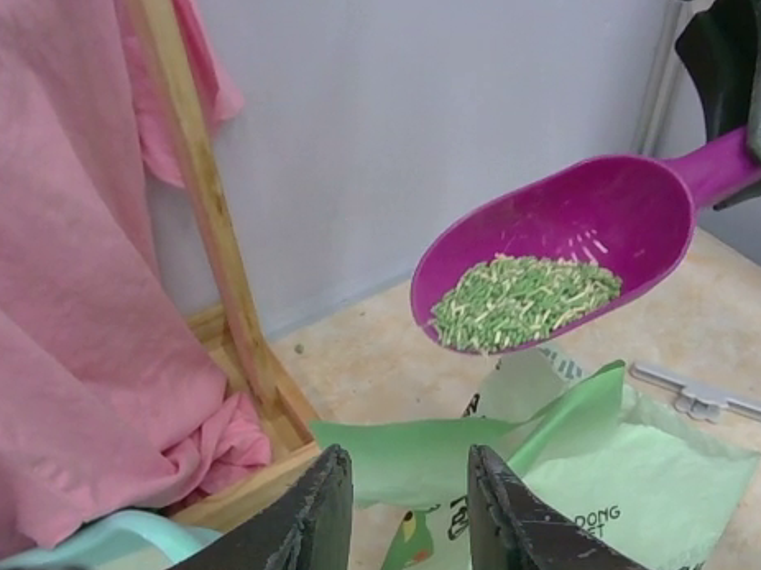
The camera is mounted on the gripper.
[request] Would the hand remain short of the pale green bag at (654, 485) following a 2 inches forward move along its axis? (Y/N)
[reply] Y.
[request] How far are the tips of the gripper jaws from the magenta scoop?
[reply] Around 6.6 inches.
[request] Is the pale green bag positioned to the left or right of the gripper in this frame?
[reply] Right.
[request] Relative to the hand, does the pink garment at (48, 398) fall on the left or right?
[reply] Left.
